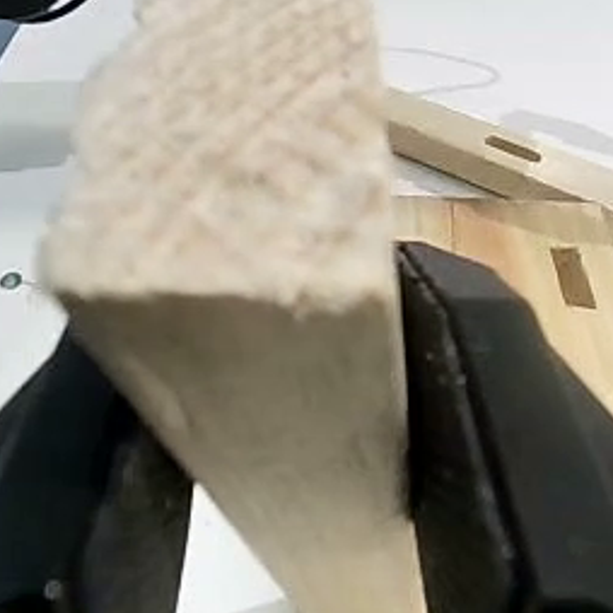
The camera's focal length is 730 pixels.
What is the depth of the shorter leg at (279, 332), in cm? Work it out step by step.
Real size ≈ 2.5 cm
Opposite edges: (86, 345), (401, 325)
Size in pixels = √((401 − 86)² + (345 − 325)²) = 316 px
Distance = focal length × real size / size in pixels = 730 × 2.5 / 316 = 5.8 cm
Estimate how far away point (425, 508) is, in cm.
7.6
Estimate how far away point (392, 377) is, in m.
0.064
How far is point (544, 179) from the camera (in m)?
0.357
